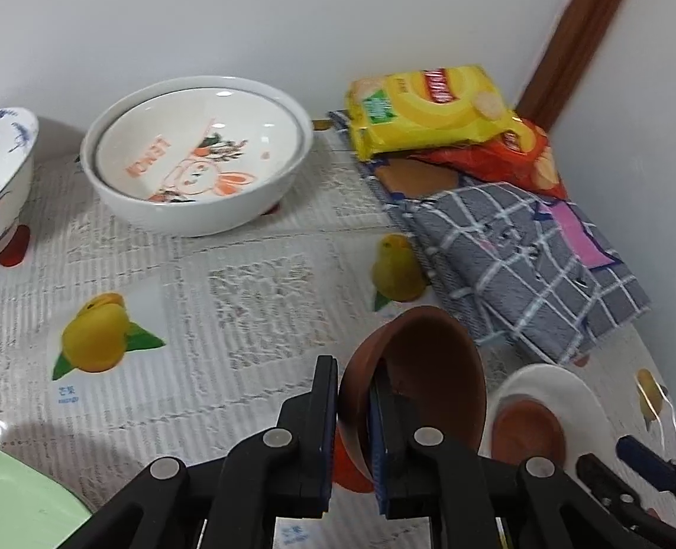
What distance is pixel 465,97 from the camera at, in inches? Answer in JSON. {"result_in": 13.3}
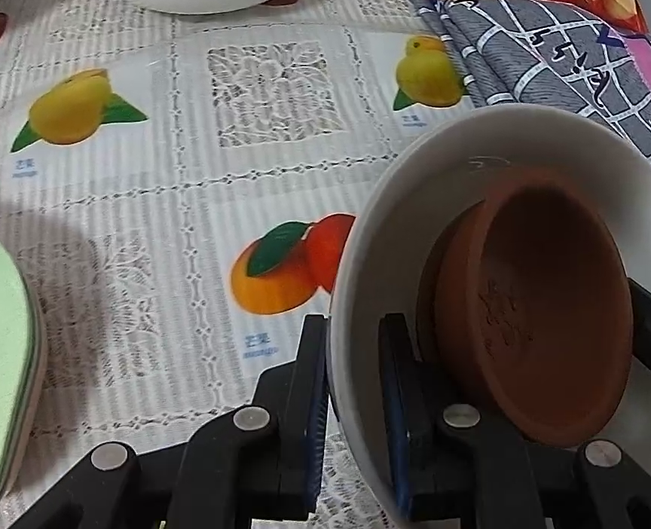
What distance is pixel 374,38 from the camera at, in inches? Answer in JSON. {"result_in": 12.1}
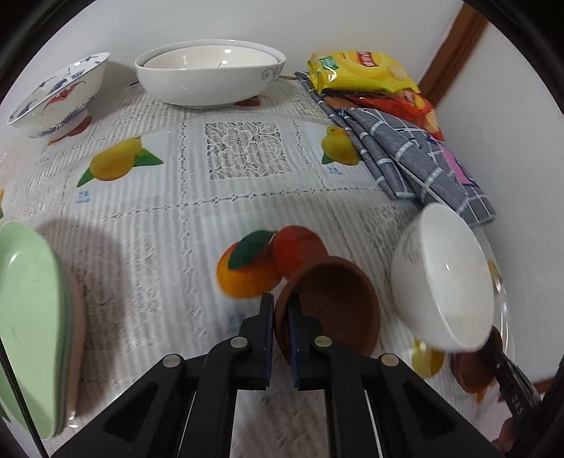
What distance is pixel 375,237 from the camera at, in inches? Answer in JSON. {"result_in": 7.4}
